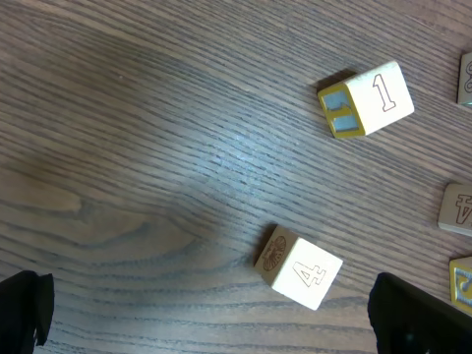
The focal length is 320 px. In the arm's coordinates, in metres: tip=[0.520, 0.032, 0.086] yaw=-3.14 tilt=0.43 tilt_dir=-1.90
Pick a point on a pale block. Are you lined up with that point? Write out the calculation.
Pale block: pixel (297, 266)
Where the gripper would land: (173, 229)
Offset right in the picture: about 0.061 m
Offset up in the picture: about -0.014 m
Picture right, in the arm's axes = (cos(yaw), sin(yaw)) = (cos(-3.14), sin(-3.14)) = (-1.000, -0.002)
Picture up, in the arm's axes = (-sin(yaw), cos(yaw)) = (0.002, -1.000)
Move = offset right * picture right + offset up * picture up = 0.061 * (-1.000, -0.002) + (-0.014) * (0.002, -1.000) = (-0.061, 0.014) m
New position = tip + move = (0.520, 0.032) + (-0.061, 0.014) = (0.459, 0.046) m
Distance to move = sqrt((-0.061)^2 + 0.014^2) = 0.063 m
Lined up (within 0.02 m)? 0.063 >= 0.02, so no
